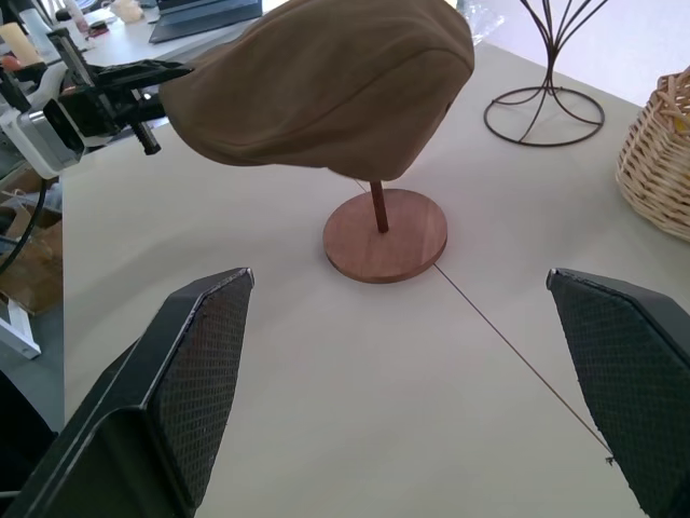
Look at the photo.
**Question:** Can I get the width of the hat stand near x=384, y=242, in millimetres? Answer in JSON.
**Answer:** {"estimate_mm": 139}

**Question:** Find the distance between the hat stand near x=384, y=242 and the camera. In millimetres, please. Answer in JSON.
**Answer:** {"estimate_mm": 476}

